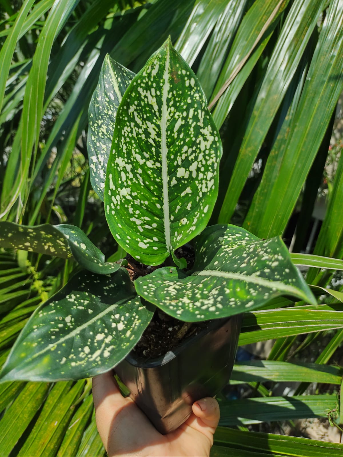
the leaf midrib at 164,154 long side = 15.7 centimeters
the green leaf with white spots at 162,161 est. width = 8.2 centimeters
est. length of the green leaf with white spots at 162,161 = 17.2 centimeters
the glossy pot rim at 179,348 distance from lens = 25.9 centimeters
